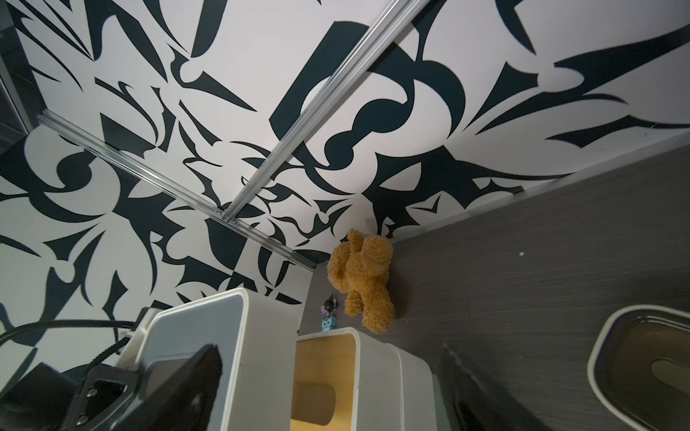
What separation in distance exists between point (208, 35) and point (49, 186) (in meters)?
0.622

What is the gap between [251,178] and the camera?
668 mm

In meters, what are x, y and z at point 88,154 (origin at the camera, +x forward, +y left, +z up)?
(0.712, 0.716, 0.175)

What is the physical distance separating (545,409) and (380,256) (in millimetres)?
322

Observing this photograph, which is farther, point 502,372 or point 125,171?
point 125,171

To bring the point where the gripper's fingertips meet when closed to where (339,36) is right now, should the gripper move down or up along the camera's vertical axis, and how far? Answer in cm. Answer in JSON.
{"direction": "up", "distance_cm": 30.8}

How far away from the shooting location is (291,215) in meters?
0.809

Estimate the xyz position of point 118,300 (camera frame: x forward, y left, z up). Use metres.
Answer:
(0.652, 0.577, -0.209)

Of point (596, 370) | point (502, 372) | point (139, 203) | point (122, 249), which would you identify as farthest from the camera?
point (139, 203)

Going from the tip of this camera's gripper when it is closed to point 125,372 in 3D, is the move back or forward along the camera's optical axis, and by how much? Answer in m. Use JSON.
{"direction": "forward", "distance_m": 0.151}

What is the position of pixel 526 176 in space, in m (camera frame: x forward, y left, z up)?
(0.482, -0.389, 0.076)

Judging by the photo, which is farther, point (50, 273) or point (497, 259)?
point (50, 273)

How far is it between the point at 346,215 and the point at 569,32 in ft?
1.774

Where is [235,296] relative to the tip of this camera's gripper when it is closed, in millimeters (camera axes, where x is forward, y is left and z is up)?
(108, 81, -11)

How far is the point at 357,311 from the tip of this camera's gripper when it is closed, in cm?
59.0

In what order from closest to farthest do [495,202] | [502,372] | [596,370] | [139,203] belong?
[596,370]
[502,372]
[495,202]
[139,203]

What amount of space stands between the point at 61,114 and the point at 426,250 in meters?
1.045

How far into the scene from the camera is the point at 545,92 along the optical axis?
1.205ft

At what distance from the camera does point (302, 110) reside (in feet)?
1.590

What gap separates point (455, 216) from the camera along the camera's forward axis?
60.9cm

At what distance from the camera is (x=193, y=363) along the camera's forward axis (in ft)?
0.264

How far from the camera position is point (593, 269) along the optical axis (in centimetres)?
35.6

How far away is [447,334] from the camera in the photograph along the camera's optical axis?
478 millimetres

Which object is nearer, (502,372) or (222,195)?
(502,372)

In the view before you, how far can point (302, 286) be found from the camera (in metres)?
1.019

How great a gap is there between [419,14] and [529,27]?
0.465 feet

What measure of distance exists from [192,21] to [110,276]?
2.102 ft
